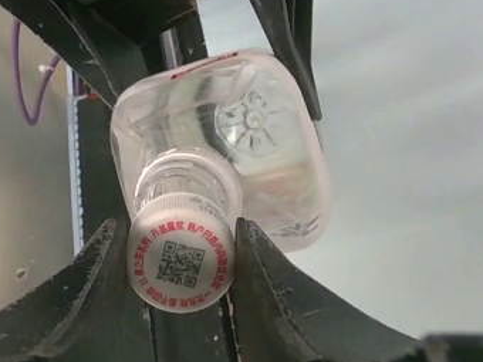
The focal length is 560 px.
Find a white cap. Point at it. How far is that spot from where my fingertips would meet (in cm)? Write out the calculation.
Where the fingertips would meet: pixel (183, 228), depth ≈ 14.9 cm
White cap: pixel (179, 239), depth ≈ 13.8 cm
Forward = object depth − fingertip depth = 13.8 − 14.9 = -1.1 cm
Right of the fingertips ≈ -0.1 cm
Down from the fingertips ≈ 0.1 cm
Straight-line distance = √(forward² + right² + down²) = √((-1.1)² + (-0.1)² + 0.1²) = 1.1 cm
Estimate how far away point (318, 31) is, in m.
0.521
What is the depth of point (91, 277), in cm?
10.0
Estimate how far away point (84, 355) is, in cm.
6.9
